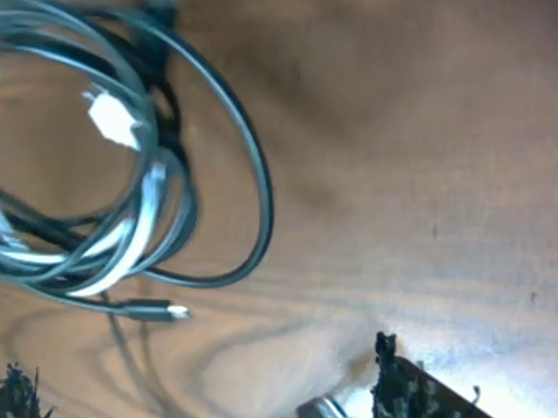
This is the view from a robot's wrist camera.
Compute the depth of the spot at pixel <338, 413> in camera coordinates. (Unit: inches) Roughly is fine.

12

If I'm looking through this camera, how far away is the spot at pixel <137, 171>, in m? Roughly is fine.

0.38

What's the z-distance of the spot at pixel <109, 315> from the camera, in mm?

385

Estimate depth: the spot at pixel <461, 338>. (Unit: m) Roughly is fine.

0.28

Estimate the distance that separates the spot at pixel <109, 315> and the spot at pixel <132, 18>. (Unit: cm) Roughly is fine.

22

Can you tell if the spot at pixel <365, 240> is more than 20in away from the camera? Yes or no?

No

